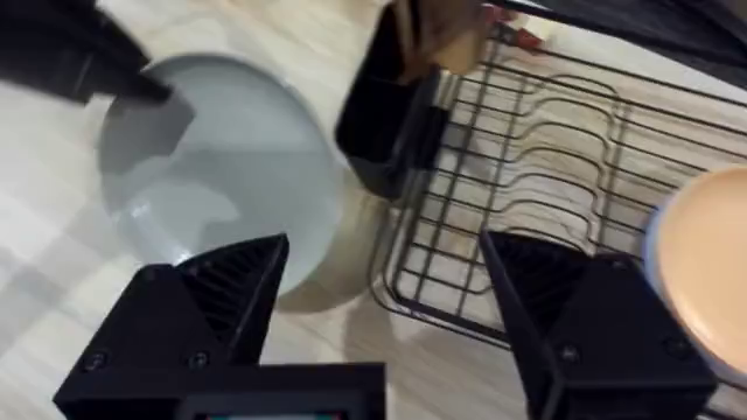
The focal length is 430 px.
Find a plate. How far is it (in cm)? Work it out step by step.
Pixel: (222, 169)
Edges: (101, 141), (341, 194)
Span in the image = √((341 − 101)² + (194 − 141)²) = 246 px
Real span ≈ 16.1 cm
Distance = focal length × real span / span in the image = 430 × 16.1 / 246 = 28.1 cm
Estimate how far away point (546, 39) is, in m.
0.462
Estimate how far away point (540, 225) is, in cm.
43.0
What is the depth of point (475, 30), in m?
0.217
